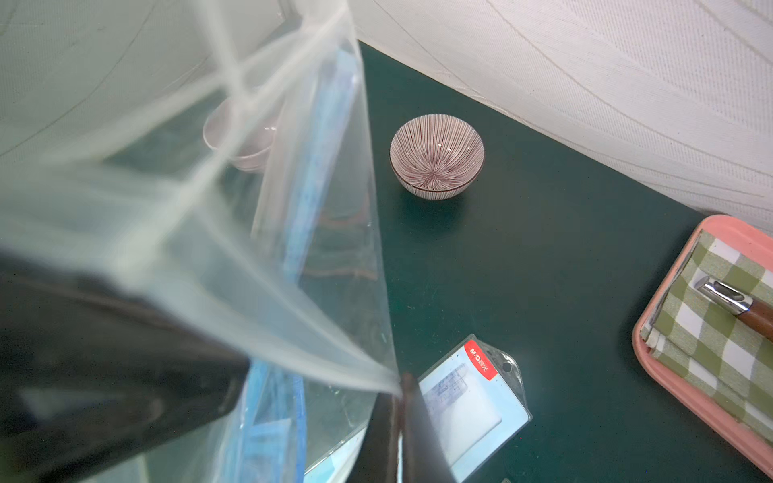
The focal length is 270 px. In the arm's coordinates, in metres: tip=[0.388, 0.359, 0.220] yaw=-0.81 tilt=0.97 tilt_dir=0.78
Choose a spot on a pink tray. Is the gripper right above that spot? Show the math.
Pink tray: at (707, 408)
Spot straight below the gripper: (398, 390)
Gap right in the image ≈ 0.280 m
Gap up in the image ≈ -0.009 m
Image right, in the arm's axes = (cos(yaw), sin(yaw)) = (cos(-0.81), sin(-0.81)) = (0.689, -0.724)
Image up, in the arm's axes = (-sin(yaw), cos(yaw)) = (0.724, 0.689)
Move = gap right * image right + gap up * image up = 0.280 * (0.689, -0.724) + (-0.009) * (0.724, 0.689) = (0.186, -0.209) m
New position = tip + move = (0.388, 0.359) + (0.186, -0.209) = (0.574, 0.150) m
Length of the move = sqrt(0.186^2 + (-0.209)^2) = 0.280 m
Lined up (within 0.02 m)? 0.280 >= 0.02, so no
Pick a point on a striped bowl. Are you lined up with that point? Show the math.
Striped bowl: at (436, 149)
Spot straight below the gripper: (398, 390)
Gap right in the image ≈ 0.046 m
Gap up in the image ≈ 0.281 m
Image right, in the arm's axes = (cos(yaw), sin(yaw)) = (cos(-0.81), sin(-0.81)) = (0.689, -0.724)
Image up, in the arm's axes = (-sin(yaw), cos(yaw)) = (0.724, 0.689)
Move = gap right * image right + gap up * image up = 0.046 * (0.689, -0.724) + 0.281 * (0.724, 0.689) = (0.235, 0.160) m
New position = tip + move = (0.388, 0.359) + (0.235, 0.160) = (0.623, 0.519) m
Length of the move = sqrt(0.235^2 + 0.160^2) = 0.284 m
Lined up (within 0.02 m)? 0.284 >= 0.02, so no
